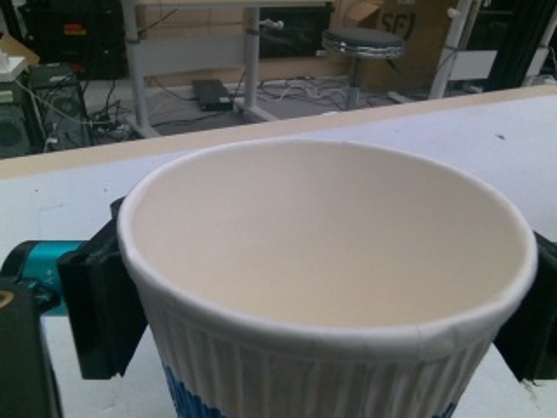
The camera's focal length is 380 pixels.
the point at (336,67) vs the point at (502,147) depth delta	2441 mm
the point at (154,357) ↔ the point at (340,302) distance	93 mm
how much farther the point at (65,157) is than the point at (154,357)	133 mm
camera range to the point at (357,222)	96 mm
